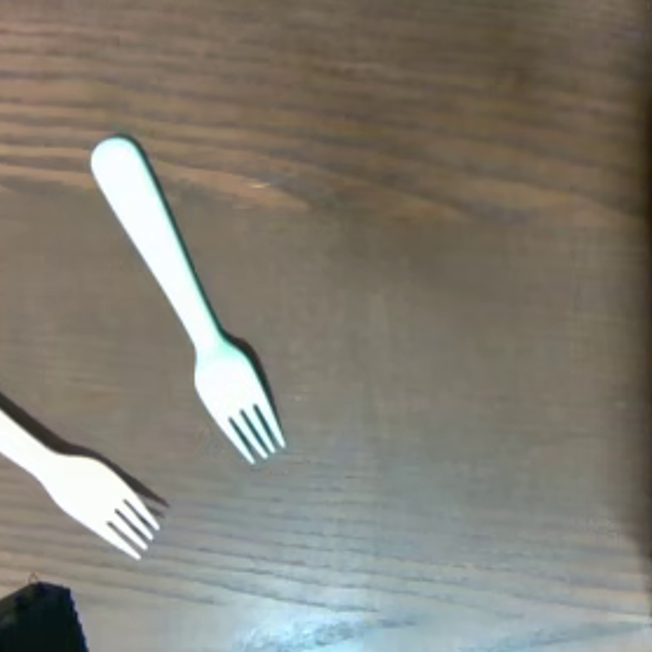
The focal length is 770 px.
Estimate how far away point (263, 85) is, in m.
0.353
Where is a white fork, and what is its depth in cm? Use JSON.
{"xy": [235, 395], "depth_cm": 33.8}
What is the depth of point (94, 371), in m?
0.343
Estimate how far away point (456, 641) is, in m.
0.343
